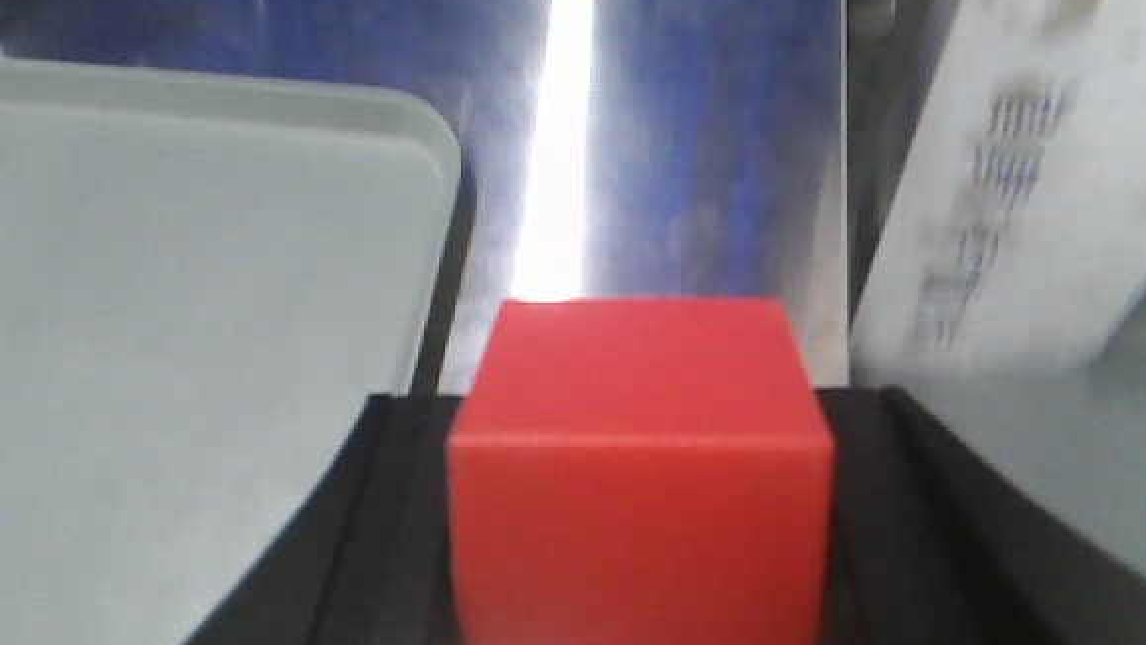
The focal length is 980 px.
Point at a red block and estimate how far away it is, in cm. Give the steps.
Position in the image: (640, 444)
Edges: (452, 499), (828, 499)
Apparent size = 828 − 452 = 376 px
Physical size ≈ 3.0 cm
Distance = focal length × physical size / apparent size = 980 × 3.0 / 376 = 7.8 cm
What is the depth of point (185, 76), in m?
0.351
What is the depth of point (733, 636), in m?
0.081
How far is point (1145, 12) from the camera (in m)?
0.757
